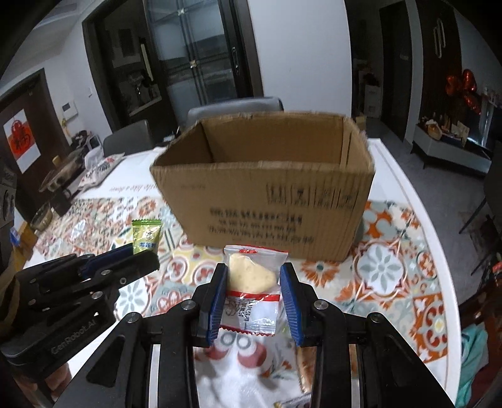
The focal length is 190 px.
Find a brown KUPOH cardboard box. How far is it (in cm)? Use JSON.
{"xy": [278, 180], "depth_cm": 16.1}
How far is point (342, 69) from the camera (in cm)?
85.8
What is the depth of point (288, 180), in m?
0.158
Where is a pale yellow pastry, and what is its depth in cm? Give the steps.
Location: (248, 276)
Edges: (249, 293), (254, 262)
Size in the image = sqrt((254 - 249)^2 + (293 - 262)^2) = 31 px
Actual size ≈ 1.9 cm
Distance from the camera = focal length * actual size / size in the image = 190 * 1.9 / 31 = 11.6 cm
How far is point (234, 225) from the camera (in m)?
0.227
